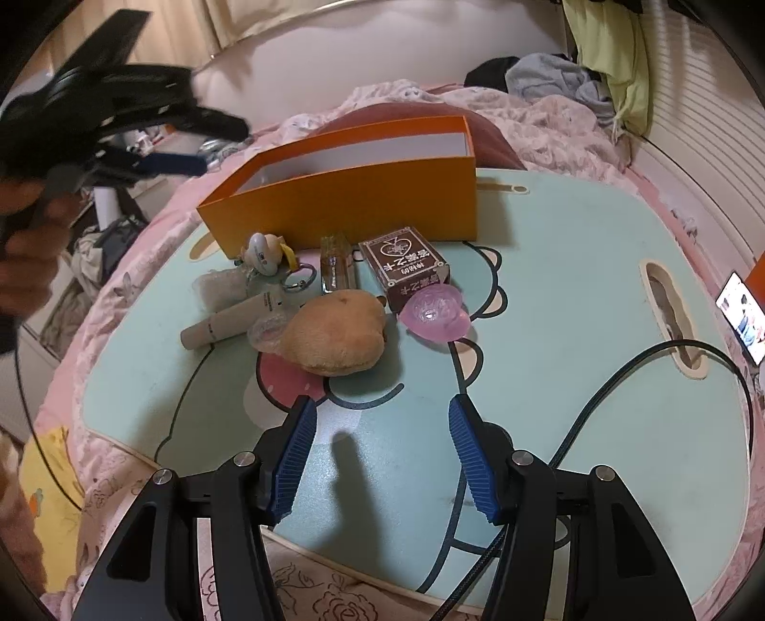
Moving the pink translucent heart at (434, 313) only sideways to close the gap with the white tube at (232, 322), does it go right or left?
Left.
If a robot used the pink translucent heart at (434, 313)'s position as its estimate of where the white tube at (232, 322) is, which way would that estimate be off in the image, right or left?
Right.
